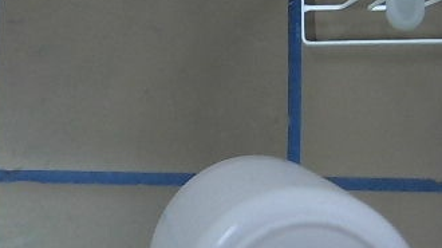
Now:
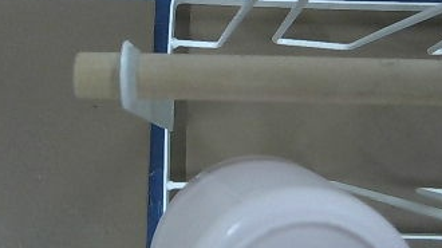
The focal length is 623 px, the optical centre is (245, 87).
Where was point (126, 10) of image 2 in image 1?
out of view
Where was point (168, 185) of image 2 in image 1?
[305, 8]
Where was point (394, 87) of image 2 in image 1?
out of view
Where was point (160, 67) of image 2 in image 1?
out of view
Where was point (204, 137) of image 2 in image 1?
out of view
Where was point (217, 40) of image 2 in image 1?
out of view
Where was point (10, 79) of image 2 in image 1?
out of view
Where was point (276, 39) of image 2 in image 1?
out of view
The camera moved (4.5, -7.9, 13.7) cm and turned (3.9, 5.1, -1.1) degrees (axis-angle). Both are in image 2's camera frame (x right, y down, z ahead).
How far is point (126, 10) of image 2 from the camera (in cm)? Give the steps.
In image 1: out of view, so can't triangulate
Depth by eye ≈ 35.5 cm
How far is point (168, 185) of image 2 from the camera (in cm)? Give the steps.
In image 1: (305, 8)
Lens distortion: small
Corrected for the turn = (305, 8) rotated by (-3.9, -5.1, 1.1) degrees = (250, 52)
Parallax in y = 52 - 185 = -133 px
Pixels from centre = 52 - 87 = -35 px
Depth = (focal length × move down - pixels from centre × move ahead) / parallax = (623 × (-7.9) - (-35) × 13.7) / (-133) = (-4921.7 - (-479.5)) / (-133) = -4442.2 / (-133) = 33.4 cm
